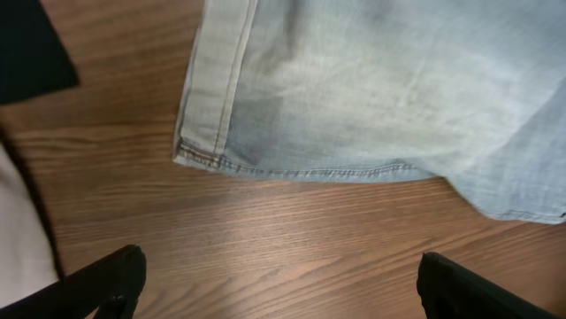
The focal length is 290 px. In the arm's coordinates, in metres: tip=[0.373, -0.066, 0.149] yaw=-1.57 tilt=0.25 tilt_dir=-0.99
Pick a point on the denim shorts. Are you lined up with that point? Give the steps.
Denim shorts: at (355, 91)
Where the gripper would land: (243, 143)
Error right in the image ≈ 0.092 m
Error up in the image ≈ 0.042 m
Image right, in the arm's axes = (cos(yaw), sin(yaw)) = (cos(-1.57), sin(-1.57)) = (0.001, -1.000)
Image up, in the arm's axes = (-sin(yaw), cos(yaw)) = (1.000, 0.001)
Move = error right · image right + error up · image up = 0.092 · (0.001, -1.000) + 0.042 · (1.000, 0.001) = (0.042, -0.092) m
Goal = tip + move = (0.373, -0.066) + (0.042, -0.092) = (0.415, -0.158) m
Distance to move = √(0.042² + (-0.092)²) = 0.101 m
Lined up (within 0.02 m)? 0.101 ≥ 0.02, so no
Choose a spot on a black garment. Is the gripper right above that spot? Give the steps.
Black garment: at (38, 73)
Where the gripper would land: (243, 143)
Error right in the image ≈ -0.137 m
Error up in the image ≈ 0.056 m
Image right, in the arm's axes = (cos(yaw), sin(yaw)) = (cos(-1.57), sin(-1.57)) = (0.001, -1.000)
Image up, in the arm's axes = (-sin(yaw), cos(yaw)) = (1.000, 0.001)
Move = error right · image right + error up · image up = -0.137 · (0.001, -1.000) + 0.056 · (1.000, 0.001) = (0.056, 0.137) m
Goal = tip + move = (0.373, -0.066) + (0.056, 0.137) = (0.429, 0.071) m
Distance to move = √(0.056² + 0.137²) = 0.148 m
Lined up (within 0.02 m)? 0.148 ≥ 0.02, so no
